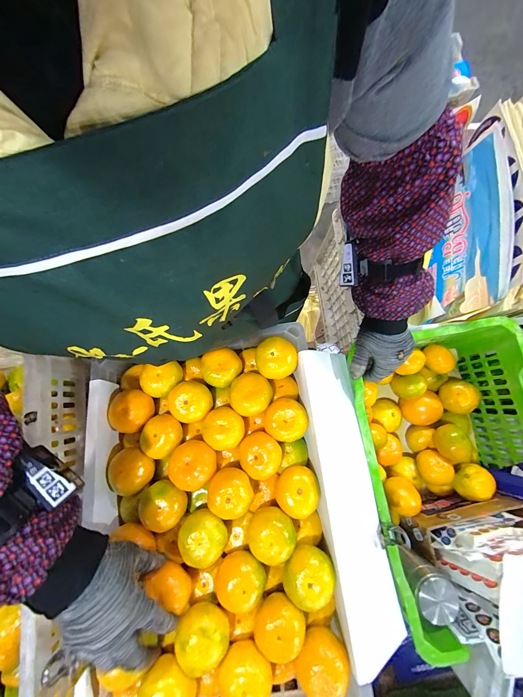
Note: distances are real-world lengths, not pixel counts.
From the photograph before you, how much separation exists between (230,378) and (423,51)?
403 mm

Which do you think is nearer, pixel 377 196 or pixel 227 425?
pixel 377 196

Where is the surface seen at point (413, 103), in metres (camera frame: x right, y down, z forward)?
(0.130, -0.210, 0.234)

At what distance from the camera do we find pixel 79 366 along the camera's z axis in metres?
0.50

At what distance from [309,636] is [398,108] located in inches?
23.66

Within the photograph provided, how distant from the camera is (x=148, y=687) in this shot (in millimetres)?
332

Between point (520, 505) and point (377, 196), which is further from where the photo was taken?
point (520, 505)

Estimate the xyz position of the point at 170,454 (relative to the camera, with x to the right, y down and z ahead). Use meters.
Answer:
(-0.141, 0.164, 0.421)

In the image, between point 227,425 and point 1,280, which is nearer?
point 1,280

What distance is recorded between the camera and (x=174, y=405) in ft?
1.43

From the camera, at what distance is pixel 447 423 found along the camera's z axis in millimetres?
578

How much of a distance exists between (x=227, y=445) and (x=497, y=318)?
0.51 meters

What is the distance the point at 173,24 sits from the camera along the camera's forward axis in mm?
105

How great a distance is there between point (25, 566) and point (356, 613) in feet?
1.25

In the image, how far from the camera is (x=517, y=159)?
21.22 inches

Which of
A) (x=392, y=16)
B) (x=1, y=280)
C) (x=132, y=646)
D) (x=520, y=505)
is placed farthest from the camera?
(x=520, y=505)

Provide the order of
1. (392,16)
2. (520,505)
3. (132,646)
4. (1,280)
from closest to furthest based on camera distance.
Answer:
(1,280) < (392,16) < (132,646) < (520,505)

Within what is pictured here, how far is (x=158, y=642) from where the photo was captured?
36.2cm

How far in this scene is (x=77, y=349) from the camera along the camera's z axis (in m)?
0.22

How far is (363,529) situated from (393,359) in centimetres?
25.9

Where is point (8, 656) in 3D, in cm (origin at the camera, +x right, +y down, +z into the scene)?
(-35.0, 42.6, 37.7)

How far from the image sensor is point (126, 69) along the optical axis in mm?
117

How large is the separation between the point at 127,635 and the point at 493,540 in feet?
1.67
